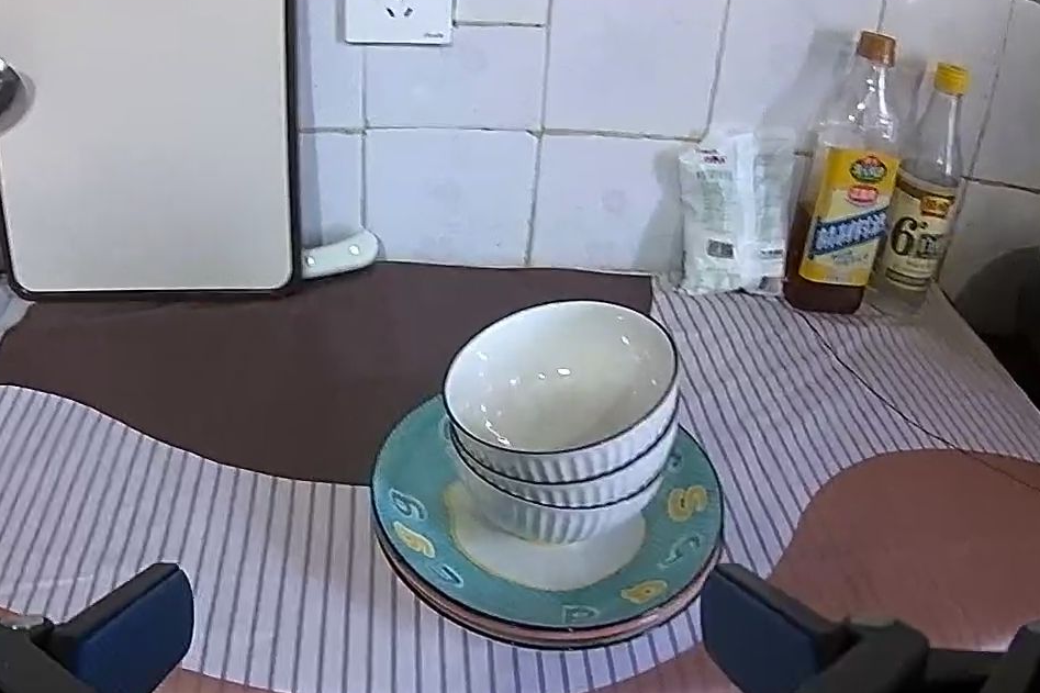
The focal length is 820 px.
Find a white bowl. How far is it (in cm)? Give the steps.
Position in the image: (559, 389)
Opposite edges: (446, 404), (676, 380)
Size in the image = sqrt((676 - 446)**2 + (404 - 380)**2) = 231 px
Actual size ~ 11.3 cm
Distance = focal length * actual size / size in the image = 820 * 11.3 / 231 = 40.1 cm
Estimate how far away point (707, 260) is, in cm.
67.8
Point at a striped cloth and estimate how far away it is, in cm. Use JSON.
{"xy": [46, 502], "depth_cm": 48.2}
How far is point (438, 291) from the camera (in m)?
0.690
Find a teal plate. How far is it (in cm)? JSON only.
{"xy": [638, 567], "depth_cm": 42.2}
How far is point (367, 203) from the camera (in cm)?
70.5
